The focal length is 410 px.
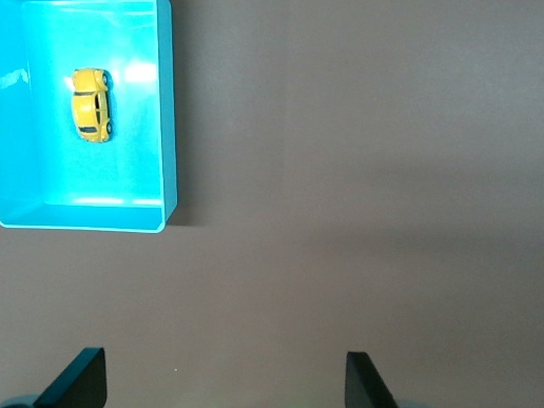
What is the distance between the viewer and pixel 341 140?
1.986ft

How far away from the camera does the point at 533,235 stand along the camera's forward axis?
627 millimetres

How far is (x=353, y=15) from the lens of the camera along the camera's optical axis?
1.866ft

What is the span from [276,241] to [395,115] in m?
0.255

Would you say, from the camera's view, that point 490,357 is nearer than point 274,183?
No

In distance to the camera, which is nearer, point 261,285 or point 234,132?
point 234,132

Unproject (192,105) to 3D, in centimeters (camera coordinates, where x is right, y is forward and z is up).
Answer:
(-11.8, 60.2, 14.4)

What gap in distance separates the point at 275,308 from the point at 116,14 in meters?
0.504

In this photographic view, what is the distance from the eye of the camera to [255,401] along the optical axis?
2.320 feet

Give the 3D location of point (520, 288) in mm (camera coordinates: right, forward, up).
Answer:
(386, 645, -132)

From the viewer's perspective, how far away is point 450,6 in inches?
22.17

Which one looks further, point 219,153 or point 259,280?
point 259,280

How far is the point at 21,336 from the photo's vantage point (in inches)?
27.40

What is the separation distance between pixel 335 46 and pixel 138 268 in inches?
17.86

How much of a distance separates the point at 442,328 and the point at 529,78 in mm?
390

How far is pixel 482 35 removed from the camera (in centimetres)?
57.0

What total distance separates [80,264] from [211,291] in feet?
0.734

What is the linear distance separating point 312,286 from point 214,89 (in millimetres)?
339

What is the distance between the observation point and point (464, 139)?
0.600 m

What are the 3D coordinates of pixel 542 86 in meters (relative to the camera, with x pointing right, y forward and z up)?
(0.370, 0.581, 0.160)

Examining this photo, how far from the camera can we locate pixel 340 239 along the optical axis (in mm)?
638
